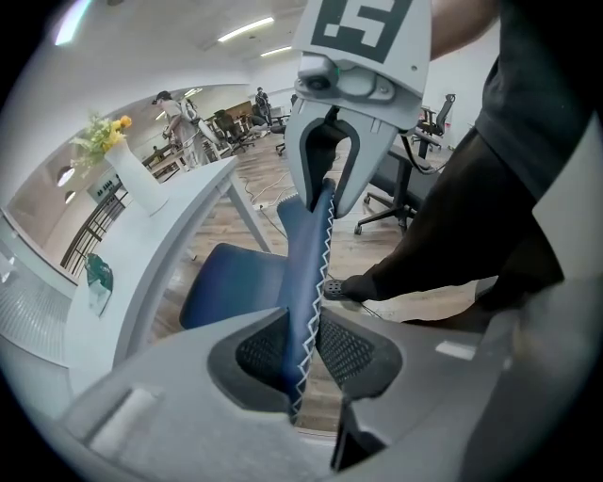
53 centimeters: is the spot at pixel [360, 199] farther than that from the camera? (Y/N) Y
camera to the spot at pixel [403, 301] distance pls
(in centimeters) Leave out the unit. 70.7
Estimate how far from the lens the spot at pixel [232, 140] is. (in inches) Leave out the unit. 114.4
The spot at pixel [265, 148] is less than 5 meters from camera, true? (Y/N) Y
